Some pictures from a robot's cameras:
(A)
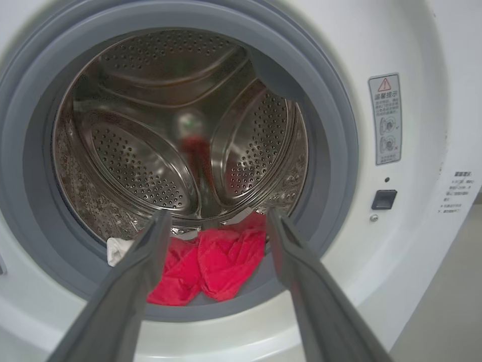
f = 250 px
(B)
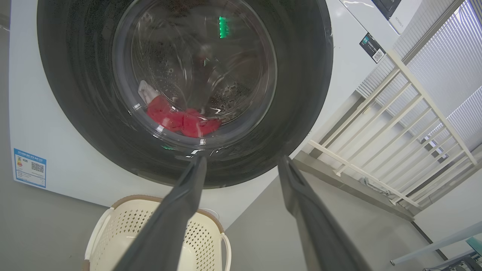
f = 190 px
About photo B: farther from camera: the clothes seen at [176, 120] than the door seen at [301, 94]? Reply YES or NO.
YES

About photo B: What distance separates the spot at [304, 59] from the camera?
I'd estimate 0.300 m.

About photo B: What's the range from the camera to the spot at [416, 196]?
The depth is 2.014 m.

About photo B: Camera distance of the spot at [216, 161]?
Around 0.396 m.

